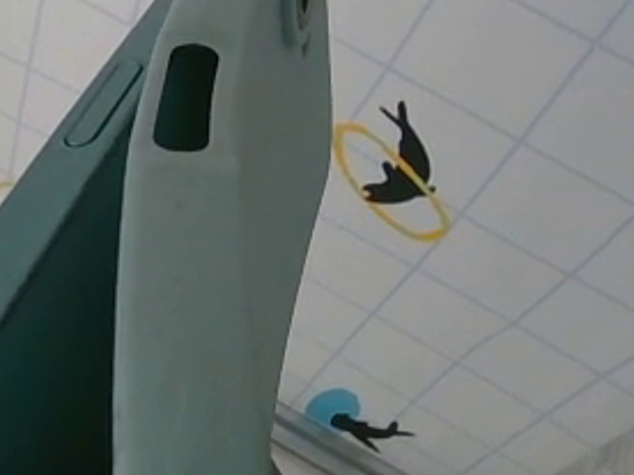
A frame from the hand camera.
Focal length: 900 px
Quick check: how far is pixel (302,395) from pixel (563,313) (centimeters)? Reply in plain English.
The 3D distance between pixel (302,395) and pixel (563,313) comes to 28.1 cm.

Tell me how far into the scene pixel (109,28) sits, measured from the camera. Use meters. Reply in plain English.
The camera sees pixel (109,28) at a depth of 0.606 m.

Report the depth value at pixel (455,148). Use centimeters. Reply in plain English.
Pixel (455,148) lies at roughly 58.1 cm from the camera.

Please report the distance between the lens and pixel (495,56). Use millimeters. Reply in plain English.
From the viewpoint of this photo, pixel (495,56) is 525 mm away.

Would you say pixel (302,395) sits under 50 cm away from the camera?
No.

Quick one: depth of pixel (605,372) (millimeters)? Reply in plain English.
Pixel (605,372) lies at roughly 677 mm from the camera.

